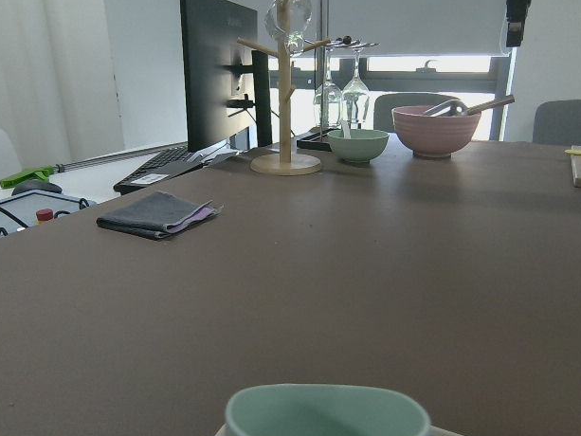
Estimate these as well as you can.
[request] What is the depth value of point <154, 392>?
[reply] Point <154, 392> sits about 30.9 centimetres away.
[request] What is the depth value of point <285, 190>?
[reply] Point <285, 190> sits about 76.5 centimetres away.
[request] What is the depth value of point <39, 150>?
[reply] Point <39, 150> sits about 221.4 centimetres away.
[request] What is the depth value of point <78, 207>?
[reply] Point <78, 207> sits about 90.1 centimetres away.
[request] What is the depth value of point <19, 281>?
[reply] Point <19, 281> sits about 46.4 centimetres away.
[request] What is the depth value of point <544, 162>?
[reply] Point <544, 162> sits about 94.0 centimetres away.
